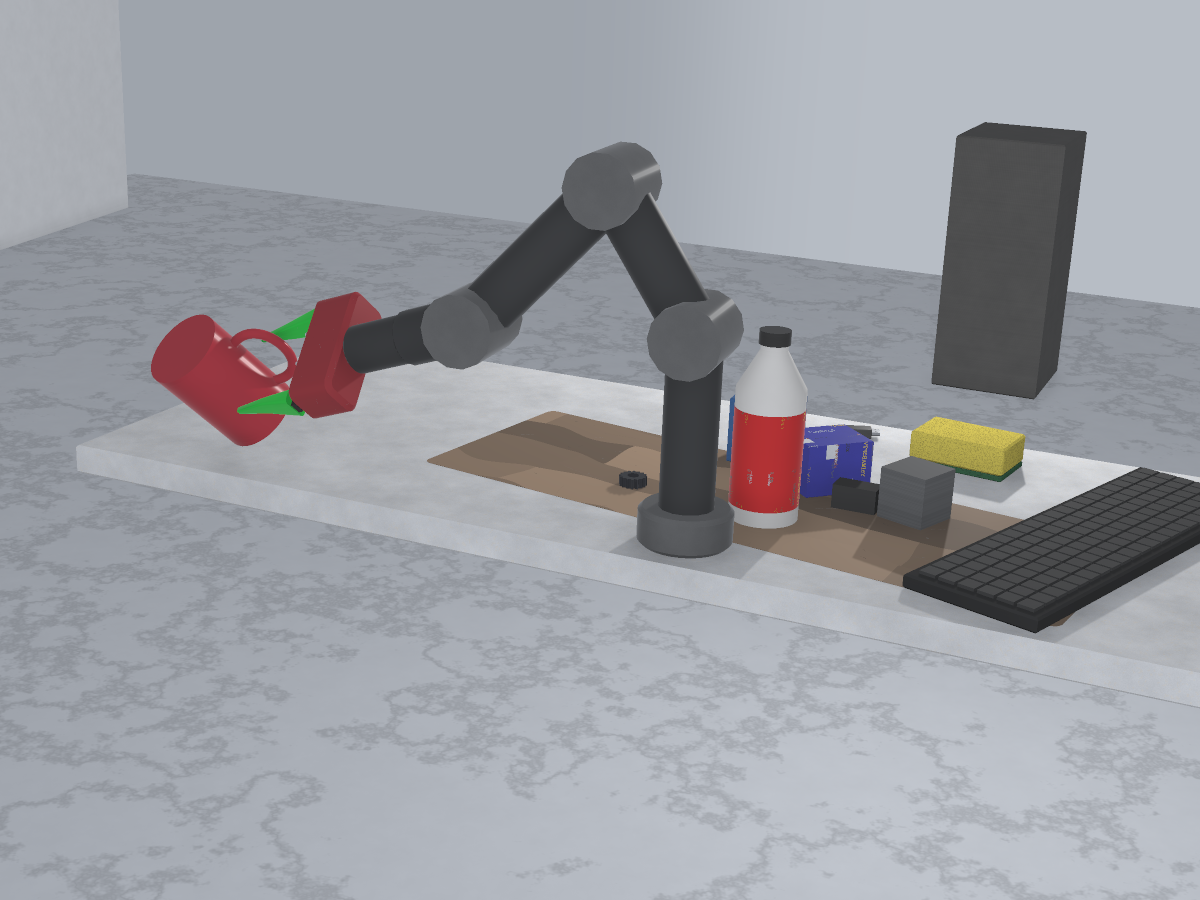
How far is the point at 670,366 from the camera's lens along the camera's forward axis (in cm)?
148.8

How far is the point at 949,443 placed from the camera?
178.3 cm

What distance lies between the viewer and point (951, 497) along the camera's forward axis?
1649 millimetres

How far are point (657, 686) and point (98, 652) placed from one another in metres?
0.971

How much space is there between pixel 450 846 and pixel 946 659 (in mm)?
1078

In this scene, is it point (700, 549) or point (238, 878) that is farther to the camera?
point (238, 878)

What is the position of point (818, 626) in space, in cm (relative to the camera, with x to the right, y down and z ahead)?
(18.6, 15.0, 147.2)

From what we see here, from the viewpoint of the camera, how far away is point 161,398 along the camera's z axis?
442.5 cm

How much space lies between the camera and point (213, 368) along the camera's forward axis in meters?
1.643

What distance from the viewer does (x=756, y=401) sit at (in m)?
1.578

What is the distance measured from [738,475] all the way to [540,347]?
3459 mm

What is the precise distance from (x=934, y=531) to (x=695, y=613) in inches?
65.24

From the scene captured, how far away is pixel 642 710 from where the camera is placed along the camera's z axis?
287.0 cm

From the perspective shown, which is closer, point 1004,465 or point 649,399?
point 1004,465

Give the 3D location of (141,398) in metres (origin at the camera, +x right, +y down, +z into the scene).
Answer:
(-1.172, -0.132, 4.419)

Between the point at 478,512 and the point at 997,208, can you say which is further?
the point at 997,208

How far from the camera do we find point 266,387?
66.69 inches
